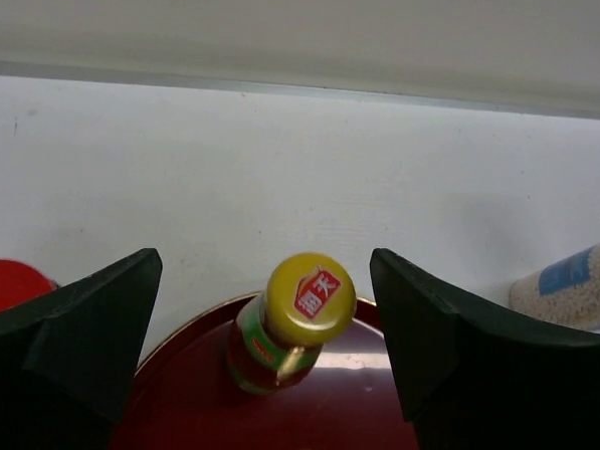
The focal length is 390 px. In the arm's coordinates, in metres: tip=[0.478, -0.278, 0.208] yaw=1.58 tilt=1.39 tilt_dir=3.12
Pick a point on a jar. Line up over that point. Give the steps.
Jar: pixel (279, 331)
Where the gripper would land: (232, 346)
Offset right in the picture ~ 0.007 m
Offset up in the picture ~ -0.026 m (measured in the arm's xy plane; from this camera angle, the point appears above the landing spot)
Picture right, in the arm's axes = (cos(yaw), sin(yaw)) = (cos(1.58), sin(1.58)) = (-0.009, 1.000)
Picture up, in the arm's axes = (-sin(yaw), cos(yaw)) = (-1.000, -0.009)
Move = offset right * picture right + offset up * picture up = 0.007 * (-0.009, 1.000) + (-0.026) * (-1.000, -0.009) = (0.026, 0.007) m
Target = tip + move = (0.478, -0.278) + (0.026, 0.007) = (0.504, -0.271) m
Distance to move = sqrt(0.026**2 + 0.007**2) = 0.027 m
Lined up already (within 0.02 m)? 0.027 >= 0.02, so no
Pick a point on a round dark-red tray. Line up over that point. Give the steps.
Round dark-red tray: pixel (186, 402)
Where the gripper would land: (232, 346)
Offset right in the picture ~ -0.031 m
Offset up in the picture ~ -0.039 m
Picture right, in the arm's axes = (cos(yaw), sin(yaw)) = (cos(1.58), sin(1.58)) = (-0.009, 1.000)
Picture up, in the arm's axes = (-sin(yaw), cos(yaw)) = (-1.000, -0.009)
Move = offset right * picture right + offset up * picture up = -0.031 * (-0.009, 1.000) + (-0.039) * (-1.000, -0.009) = (0.039, -0.031) m
Target = tip + move = (0.478, -0.278) + (0.039, -0.031) = (0.517, -0.309) m
Distance to move = sqrt(0.039**2 + (-0.031)**2) = 0.050 m
Lined up already (within 0.02 m)? 0.050 >= 0.02, so no
